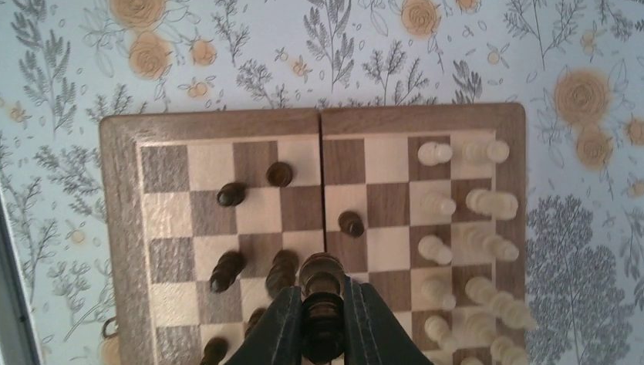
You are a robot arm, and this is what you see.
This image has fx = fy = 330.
Query: depth check: pixel [438, 339] beyond pixel [347, 302]? Return a boolean.
Result: True
Query: I want to know how far pixel [387, 35] is from the camera. Answer in mm.
Result: The z-distance from the camera to pixel [387, 35] is 247 millimetres.
Query: distance camera pixel [513, 321]
Answer in mm.
Result: From the viewpoint of this photo, pixel [513, 321] is 191 millimetres away.
Query: How far back from the lens is pixel [128, 283] in mm?
Result: Seen from the camera, pixel [128, 283] lies at a depth of 221 millimetres.
